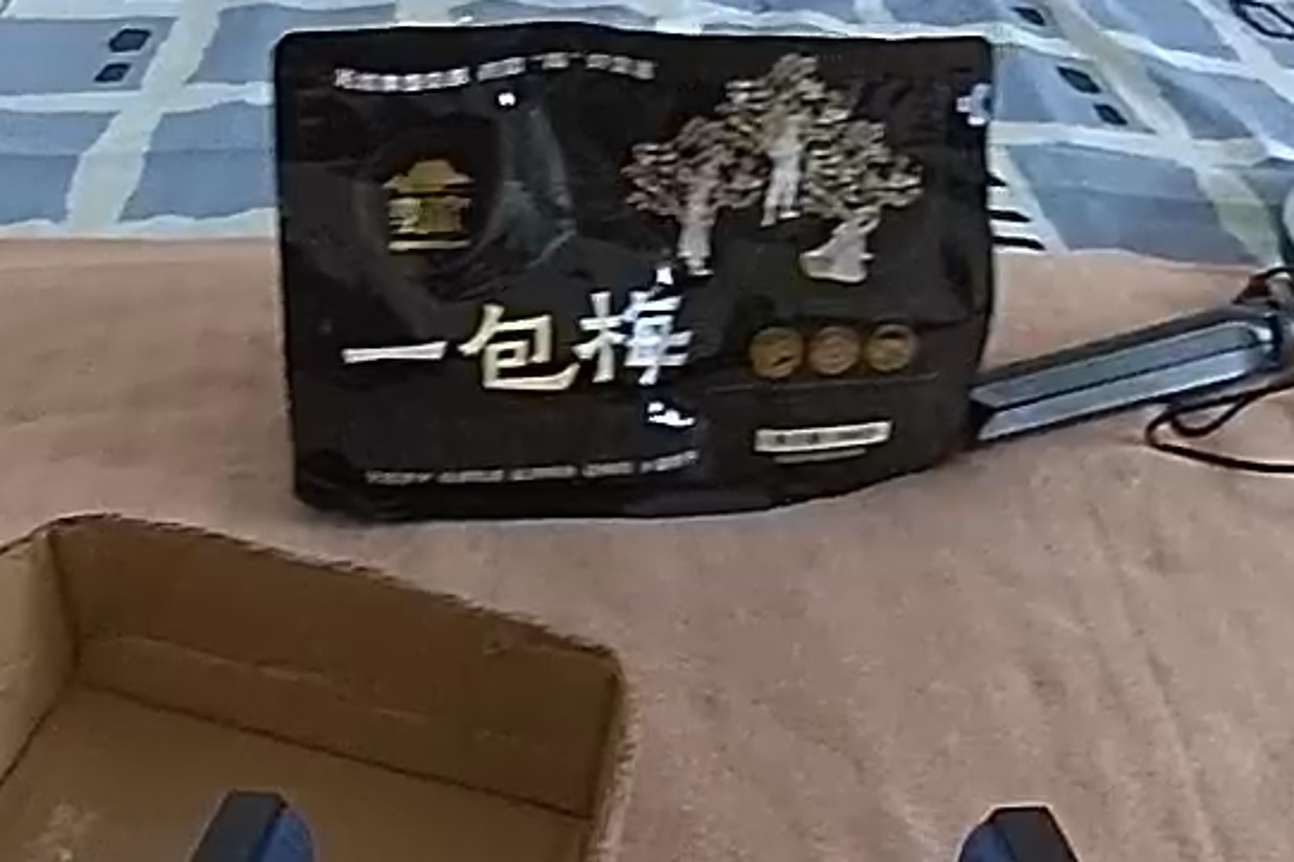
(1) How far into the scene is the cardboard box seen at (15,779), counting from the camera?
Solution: 36.6 cm.
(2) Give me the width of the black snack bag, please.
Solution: 15.9 cm.
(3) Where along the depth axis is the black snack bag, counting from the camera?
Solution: 46.4 cm.
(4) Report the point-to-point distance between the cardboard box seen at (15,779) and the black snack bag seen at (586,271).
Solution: 23.1 cm.
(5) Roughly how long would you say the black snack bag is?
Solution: 23.2 cm.
